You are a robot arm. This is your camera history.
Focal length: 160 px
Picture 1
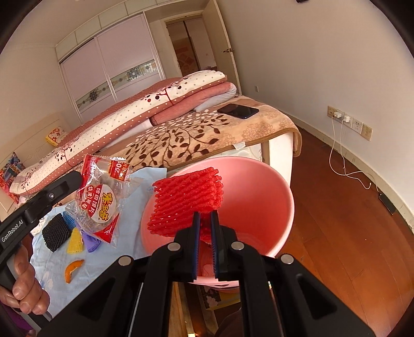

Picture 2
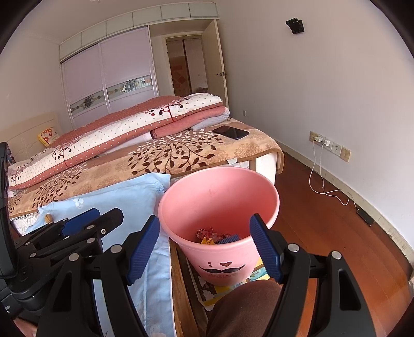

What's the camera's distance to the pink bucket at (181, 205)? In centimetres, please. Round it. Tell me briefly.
It's about 36 cm away.
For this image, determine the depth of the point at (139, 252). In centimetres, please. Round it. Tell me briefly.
It's 8 cm away.
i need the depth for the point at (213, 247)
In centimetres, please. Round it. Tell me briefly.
20 cm or so.
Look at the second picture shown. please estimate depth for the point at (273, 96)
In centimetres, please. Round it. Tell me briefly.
Somewhere near 144 cm.
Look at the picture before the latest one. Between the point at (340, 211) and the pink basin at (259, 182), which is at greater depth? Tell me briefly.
The farther one is the point at (340, 211).
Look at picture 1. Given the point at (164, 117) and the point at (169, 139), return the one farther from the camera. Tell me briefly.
The point at (164, 117) is further.
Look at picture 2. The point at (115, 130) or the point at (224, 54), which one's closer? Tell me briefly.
Going with the point at (115, 130).
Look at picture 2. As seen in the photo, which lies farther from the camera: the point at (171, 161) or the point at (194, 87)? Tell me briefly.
I think the point at (194, 87).
